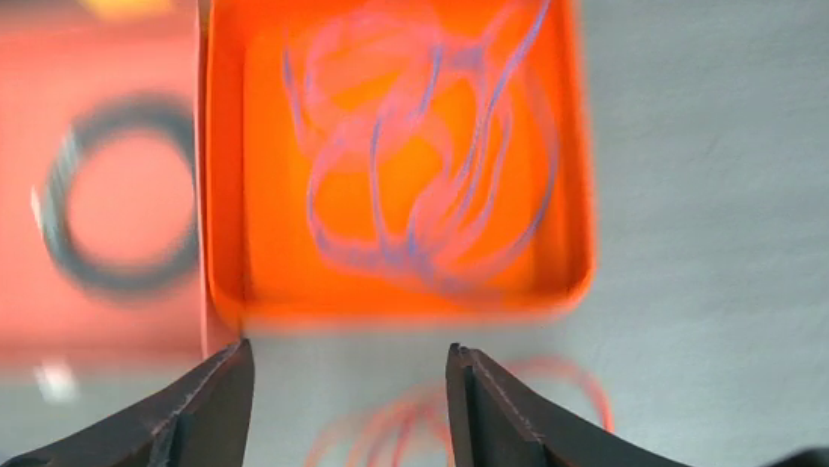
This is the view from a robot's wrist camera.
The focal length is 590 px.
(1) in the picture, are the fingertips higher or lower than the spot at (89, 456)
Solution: higher
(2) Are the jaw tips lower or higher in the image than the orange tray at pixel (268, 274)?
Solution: lower
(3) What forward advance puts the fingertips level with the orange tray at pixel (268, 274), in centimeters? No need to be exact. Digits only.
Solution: 14
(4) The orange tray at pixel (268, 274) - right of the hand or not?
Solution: no
